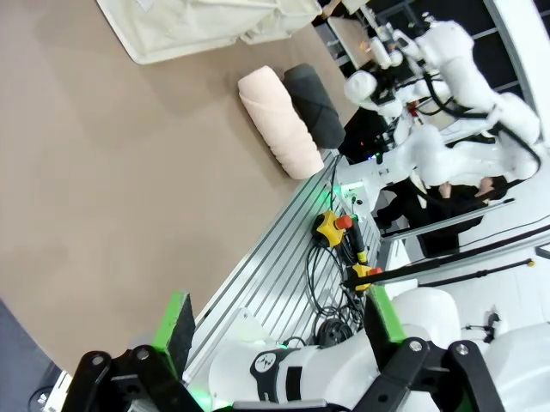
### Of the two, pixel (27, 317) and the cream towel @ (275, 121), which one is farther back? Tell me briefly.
I think the cream towel @ (275, 121).

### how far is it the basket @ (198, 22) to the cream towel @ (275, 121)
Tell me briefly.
21.6 centimetres or so.

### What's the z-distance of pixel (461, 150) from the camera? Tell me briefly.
Looks like 85.5 centimetres.

